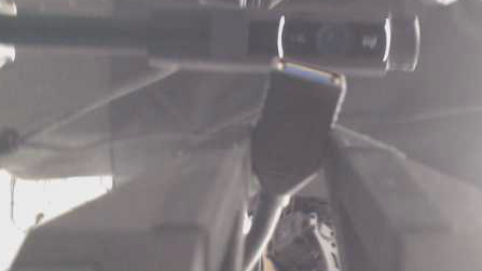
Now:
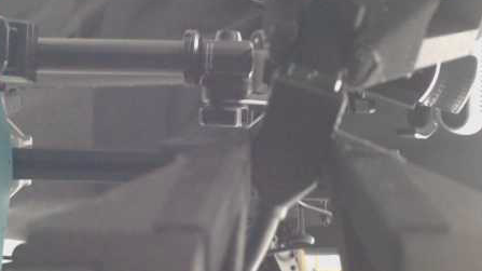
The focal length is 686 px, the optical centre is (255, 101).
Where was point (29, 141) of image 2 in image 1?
[12, 10]
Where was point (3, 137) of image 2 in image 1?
out of view
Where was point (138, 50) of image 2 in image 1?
out of view
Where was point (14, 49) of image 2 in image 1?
out of view
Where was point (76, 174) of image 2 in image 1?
[58, 40]
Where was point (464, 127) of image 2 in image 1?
out of view
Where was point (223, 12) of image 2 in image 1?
out of view
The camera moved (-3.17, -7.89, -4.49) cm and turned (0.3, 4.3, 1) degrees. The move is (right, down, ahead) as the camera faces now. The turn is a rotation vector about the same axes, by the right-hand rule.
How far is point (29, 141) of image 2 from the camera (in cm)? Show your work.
Match in image 1: (12, 10)
Lens distortion: small
Corrected for the turn = (12, 10) rotated by (-0.3, -4.3, -1) degrees = (-49, 16)
Parallax in y = 16 − 141 = -125 px
Pixels from centre = 16 − 101 = -85 px
Depth = (focal length × move down − pixels from centre × move ahead) ÷ parallax = (686 × (-7.89) − (-85) × (-4.49)) ÷ (-125) = (-5412.54 − 381.65) ÷ (-125) = -5794.19 ÷ (-125) = 46.4 cm
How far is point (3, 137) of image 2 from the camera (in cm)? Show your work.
Match in image 1: out of view, so can't triangulate
Depth by eye ≈ 44.3 cm
